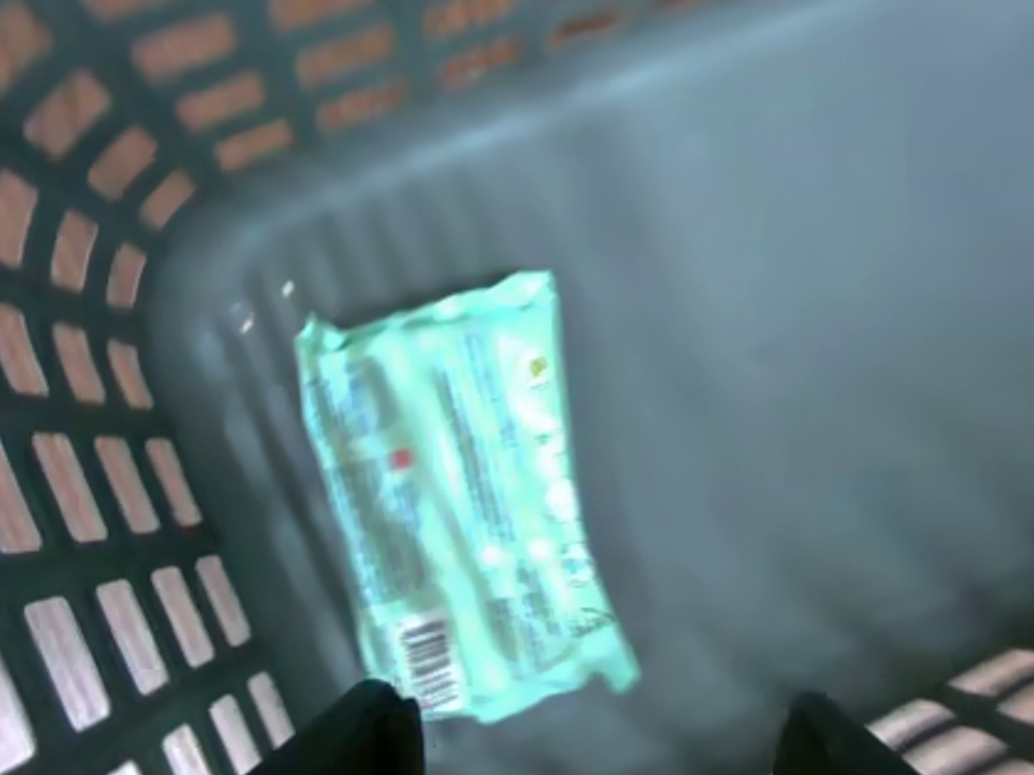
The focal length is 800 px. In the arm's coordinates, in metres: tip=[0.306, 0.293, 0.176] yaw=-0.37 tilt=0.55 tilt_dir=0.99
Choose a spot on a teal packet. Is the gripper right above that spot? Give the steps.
Teal packet: pixel (488, 631)
Where the gripper would land: (527, 598)
Error right in the picture ≈ -0.011 m
Error up in the picture ≈ -0.010 m
Picture right, in the arm's axes = (cos(yaw), sin(yaw)) = (cos(-0.37), sin(-0.37)) = (0.932, -0.362)
Picture up, in the arm's axes = (-sin(yaw), cos(yaw)) = (0.362, 0.932)
Move = error right × picture right + error up × picture up = -0.011 × (0.932, -0.362) + (-0.010) × (0.362, 0.932) = (-0.014, -0.005) m
New position = tip + move = (0.306, 0.293) + (-0.014, -0.005) = (0.292, 0.288) m
Distance to move = √((-0.014)² + (-0.005)²) = 0.015 m
Lined up (within 0.02 m)? 0.015 < 0.02, so yes
